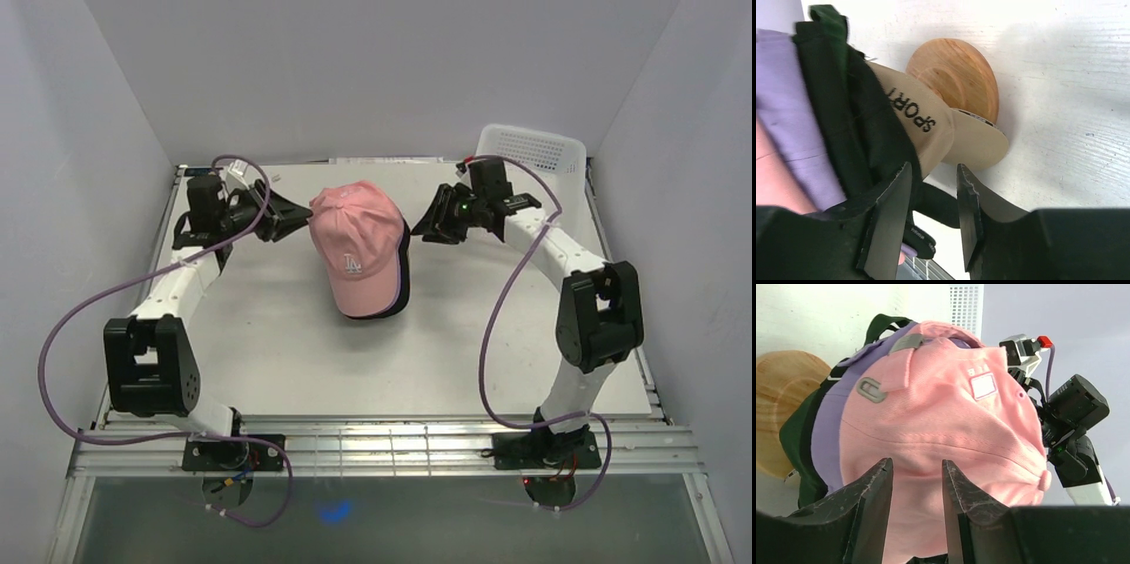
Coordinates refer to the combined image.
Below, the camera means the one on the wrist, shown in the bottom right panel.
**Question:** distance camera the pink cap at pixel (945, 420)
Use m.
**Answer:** 0.154

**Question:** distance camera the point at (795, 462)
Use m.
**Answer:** 0.198

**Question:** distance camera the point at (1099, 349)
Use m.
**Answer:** 0.758

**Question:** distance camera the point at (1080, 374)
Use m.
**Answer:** 0.781

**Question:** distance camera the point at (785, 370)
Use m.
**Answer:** 0.285

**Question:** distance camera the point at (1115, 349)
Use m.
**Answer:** 0.746

